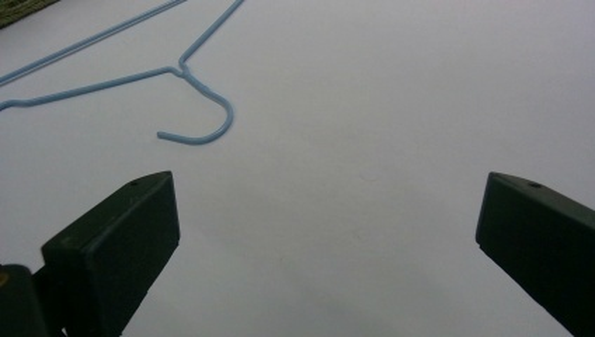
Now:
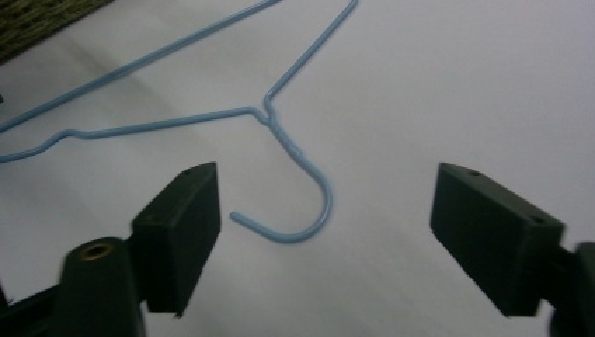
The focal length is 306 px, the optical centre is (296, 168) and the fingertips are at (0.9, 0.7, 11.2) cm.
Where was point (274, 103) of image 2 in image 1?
[187, 62]
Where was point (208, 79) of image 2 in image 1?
[133, 53]
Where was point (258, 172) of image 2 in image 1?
[177, 107]
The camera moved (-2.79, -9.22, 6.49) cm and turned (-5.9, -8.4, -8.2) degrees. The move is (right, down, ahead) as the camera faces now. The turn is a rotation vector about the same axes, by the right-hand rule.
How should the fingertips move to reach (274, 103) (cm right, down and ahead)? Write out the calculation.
Same point in image 1: (187, 62)
Lens distortion: small
Corrected for the turn = (187, 62) rotated by (5.9, 8.4, 8.2) degrees = (250, 18)
Shift in y = 18 - 103 = -85 px
Pixels from centre = 18 - 168 = -150 px
Depth = (focal length · move down - pixels from centre · move ahead) / shift = (306 · (-9.22) - (-150) · 6.49) / (-85) = (-2821.32 - (-973.5)) / (-85) = -1847.82 / (-85) = 21.7 cm
Right of the camera = (x - centre x) · depth / focal length = (274 - 296) · 21.7 / 306 = -1.6 cm
Down from the camera = (y - centre y) · depth / focal length = (103 - 168) · 21.7 / 306 = -4.6 cm
Offset = (right, down, depth) - fingertips = (-1.6, -4.6, 21.7) - (0.9, 0.7, 11.2) = (-2.5, -5.3, 10.5) cm
Would the fingertips close on that exact spot? no
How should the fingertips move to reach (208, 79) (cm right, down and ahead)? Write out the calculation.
Same point in image 1: (133, 53)
Lens distortion: small
Corrected for the turn = (133, 53) rotated by (5.9, 8.4, 8.2) degrees = (200, 5)
Shift in y = 5 - 79 = -74 px
Pixels from centre = 5 - 168 = -163 px
Depth = (focal length · move down - pixels from centre · move ahead) / shift = (306 · (-9.22) - (-163) · 6.49) / (-74) = (-2821.32 - (-1057.87)) / (-74) = -1763.45 / (-74) = 23.8 cm
Right of the camera = (x - centre x) · depth / focal length = (208 - 296) · 23.8 / 306 = -6.8 cm
Down from the camera = (y - centre y) · depth / focal length = (79 - 168) · 23.8 / 306 = -6.9 cm
Offset = (right, down, depth) - fingertips = (-6.8, -6.9, 23.8) - (0.9, 0.7, 11.2) = (-7.7, -7.6, 12.6) cm
Would the fingertips close on that exact spot? no
